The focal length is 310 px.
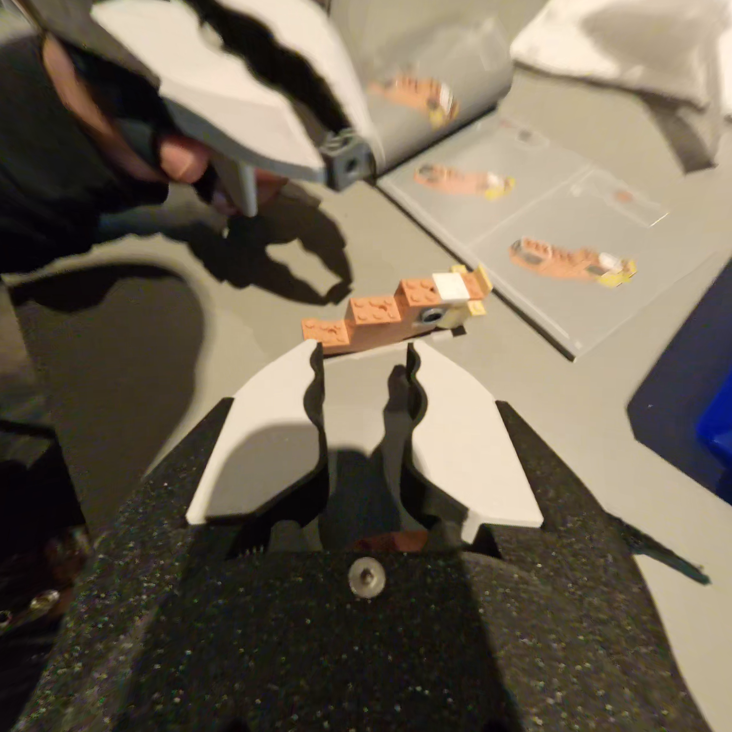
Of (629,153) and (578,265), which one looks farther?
(629,153)

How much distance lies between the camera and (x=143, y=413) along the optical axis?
17.6cm

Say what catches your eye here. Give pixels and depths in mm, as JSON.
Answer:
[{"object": "printed instruction sheet", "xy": [554, 222], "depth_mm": 199}, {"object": "orange stepped model", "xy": [392, 313], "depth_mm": 156}, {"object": "white tile", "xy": [449, 286], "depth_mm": 153}, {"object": "table", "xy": [119, 356], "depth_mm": 192}]

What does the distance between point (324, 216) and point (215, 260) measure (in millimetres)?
83

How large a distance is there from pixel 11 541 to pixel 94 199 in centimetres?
18.9

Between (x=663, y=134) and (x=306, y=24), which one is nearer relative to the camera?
(x=306, y=24)

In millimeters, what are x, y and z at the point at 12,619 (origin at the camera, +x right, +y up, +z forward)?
(-154, -111, 134)

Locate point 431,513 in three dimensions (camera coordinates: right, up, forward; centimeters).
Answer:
(1.5, -3.4, 7.1)

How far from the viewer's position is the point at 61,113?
154mm

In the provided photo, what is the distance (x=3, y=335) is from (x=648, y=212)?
1.90 m

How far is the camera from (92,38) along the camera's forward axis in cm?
9.9

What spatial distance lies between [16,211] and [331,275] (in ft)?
0.57

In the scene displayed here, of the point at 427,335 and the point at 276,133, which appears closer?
the point at 276,133

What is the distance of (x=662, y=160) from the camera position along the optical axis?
0.706 feet

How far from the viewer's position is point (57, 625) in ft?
0.45

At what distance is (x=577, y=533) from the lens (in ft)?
0.20

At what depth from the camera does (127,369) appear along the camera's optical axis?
188 millimetres

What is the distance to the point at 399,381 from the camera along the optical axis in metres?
0.17
